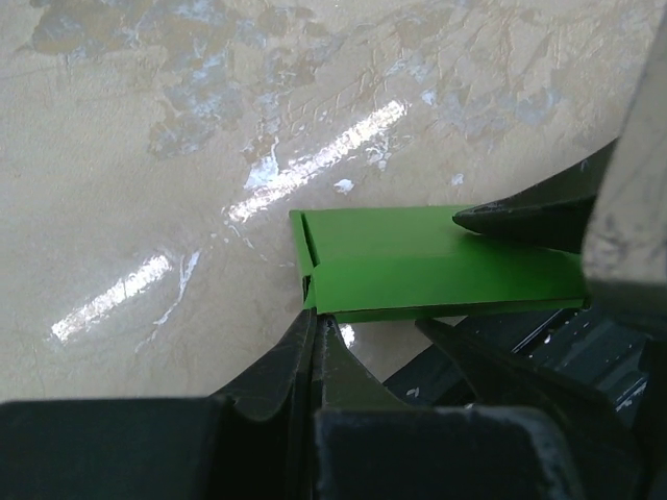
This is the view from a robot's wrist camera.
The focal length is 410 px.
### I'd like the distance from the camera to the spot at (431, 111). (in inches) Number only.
9.8

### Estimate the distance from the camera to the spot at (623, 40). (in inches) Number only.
10.6

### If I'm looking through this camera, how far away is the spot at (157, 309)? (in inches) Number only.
8.8

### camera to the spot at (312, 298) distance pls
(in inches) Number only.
5.6

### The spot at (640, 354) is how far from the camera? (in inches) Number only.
10.1

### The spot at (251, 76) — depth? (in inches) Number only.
9.3

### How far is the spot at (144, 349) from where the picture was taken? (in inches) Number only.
8.7

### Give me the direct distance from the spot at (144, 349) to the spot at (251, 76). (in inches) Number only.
6.5

